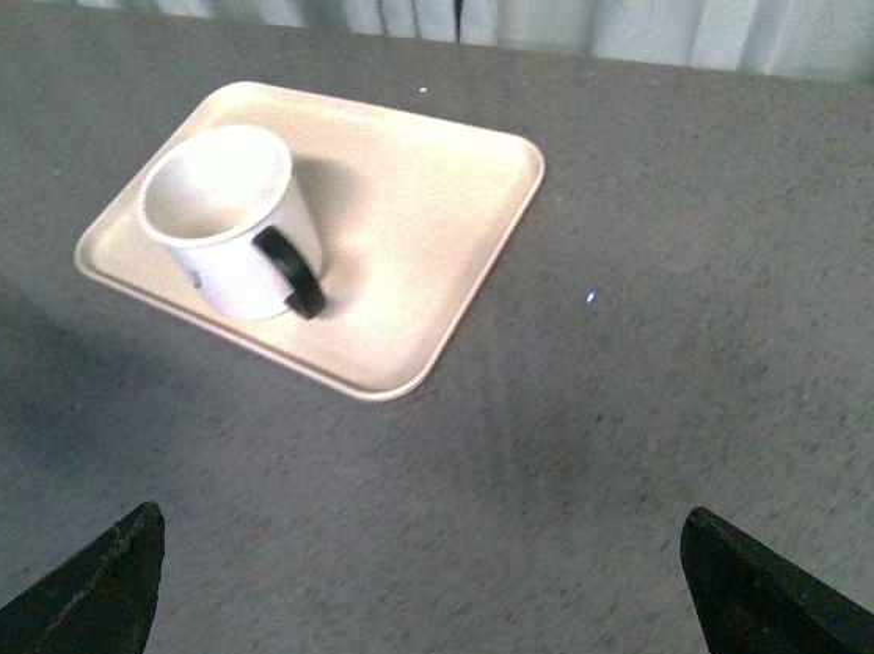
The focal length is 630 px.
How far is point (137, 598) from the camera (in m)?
0.089
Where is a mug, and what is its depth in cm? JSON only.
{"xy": [220, 199], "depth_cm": 40.0}
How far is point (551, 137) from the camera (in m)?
0.454
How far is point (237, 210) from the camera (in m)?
0.406
